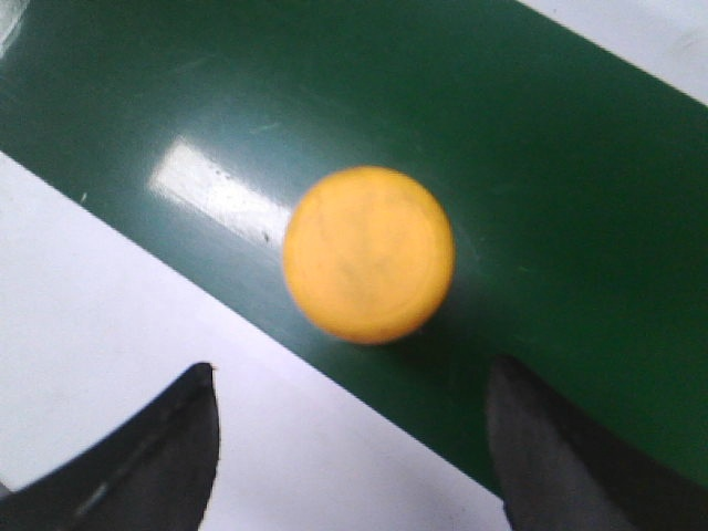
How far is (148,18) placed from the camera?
0.212m

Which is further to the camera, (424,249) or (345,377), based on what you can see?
(345,377)

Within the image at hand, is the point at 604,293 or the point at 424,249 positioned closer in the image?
the point at 424,249

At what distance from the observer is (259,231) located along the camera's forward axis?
196 mm

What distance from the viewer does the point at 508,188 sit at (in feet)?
0.630

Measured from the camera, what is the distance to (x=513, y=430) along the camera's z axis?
10.1 cm

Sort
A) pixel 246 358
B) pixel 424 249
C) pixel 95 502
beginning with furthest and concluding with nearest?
1. pixel 246 358
2. pixel 424 249
3. pixel 95 502

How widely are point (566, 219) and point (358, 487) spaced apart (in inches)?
5.96

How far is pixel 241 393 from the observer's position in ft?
0.851

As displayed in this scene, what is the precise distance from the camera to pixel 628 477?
0.072 meters

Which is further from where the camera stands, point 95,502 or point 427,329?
point 427,329

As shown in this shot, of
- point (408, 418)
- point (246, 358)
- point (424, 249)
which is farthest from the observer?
point (246, 358)

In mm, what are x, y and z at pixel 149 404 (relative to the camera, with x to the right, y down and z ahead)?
(-35, 26, 95)

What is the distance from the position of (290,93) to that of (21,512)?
16.4cm

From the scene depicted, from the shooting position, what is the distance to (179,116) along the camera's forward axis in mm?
205

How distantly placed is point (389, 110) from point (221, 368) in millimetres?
146

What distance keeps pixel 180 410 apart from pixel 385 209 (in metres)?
0.062

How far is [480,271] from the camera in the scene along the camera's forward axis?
0.622 feet

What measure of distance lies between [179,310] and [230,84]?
0.116 metres

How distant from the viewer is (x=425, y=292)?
126 mm

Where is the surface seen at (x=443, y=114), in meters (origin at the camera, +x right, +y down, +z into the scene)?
(0.033, -0.050, 0.196)

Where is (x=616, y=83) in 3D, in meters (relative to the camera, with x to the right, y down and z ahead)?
(0.093, -0.059, 0.193)

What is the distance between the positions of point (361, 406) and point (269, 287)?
9.2 centimetres
